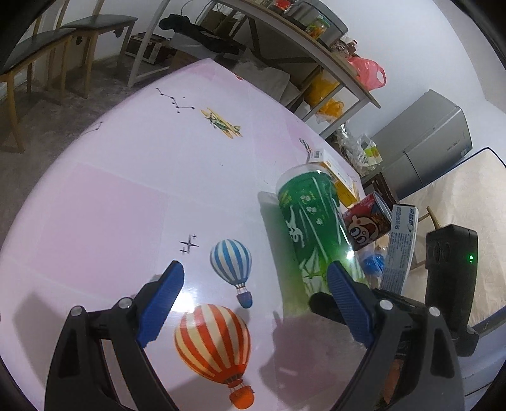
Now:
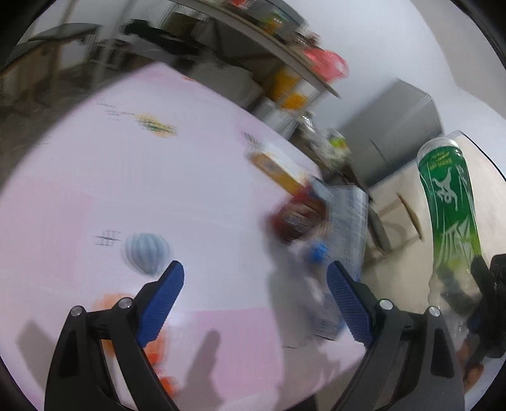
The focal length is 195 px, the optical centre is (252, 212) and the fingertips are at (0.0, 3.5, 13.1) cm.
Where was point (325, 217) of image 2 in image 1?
[382, 231]
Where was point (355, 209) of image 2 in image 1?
[412, 226]
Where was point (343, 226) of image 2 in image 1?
[400, 240]
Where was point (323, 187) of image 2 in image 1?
[382, 202]
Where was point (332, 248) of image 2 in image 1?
[390, 261]
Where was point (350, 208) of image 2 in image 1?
[407, 224]
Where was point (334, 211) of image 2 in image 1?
[393, 226]
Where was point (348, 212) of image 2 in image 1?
[406, 228]
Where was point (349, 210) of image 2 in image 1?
[407, 226]
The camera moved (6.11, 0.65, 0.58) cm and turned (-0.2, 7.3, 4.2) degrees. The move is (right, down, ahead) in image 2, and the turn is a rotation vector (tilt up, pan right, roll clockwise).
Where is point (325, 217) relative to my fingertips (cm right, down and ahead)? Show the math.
Same point in image 1: (382, 231)
Lens distortion: too large to triangulate
Estimated depth ≈ 25.4 cm
Right of the camera ≈ 10.0 cm
Down from the camera ≈ 0.8 cm
Offset = (right, down, depth) − fingertips = (10.0, 0.8, 25.4) − (0.0, 3.5, 13.1) = (10.0, -2.7, 12.3) cm
Is that point where the fingertips would close? no
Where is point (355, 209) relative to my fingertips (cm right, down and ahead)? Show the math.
Same point in image 1: (412, 226)
Lens distortion: too large to triangulate
Estimated depth ≈ 20.8 cm
Right of the camera ≈ 12.2 cm
Down from the camera ≈ -0.3 cm
Offset = (right, down, depth) − fingertips = (12.2, -0.3, 20.8) − (0.0, 3.5, 13.1) = (12.2, -3.8, 7.7) cm
Is that point where the fingertips would close? no
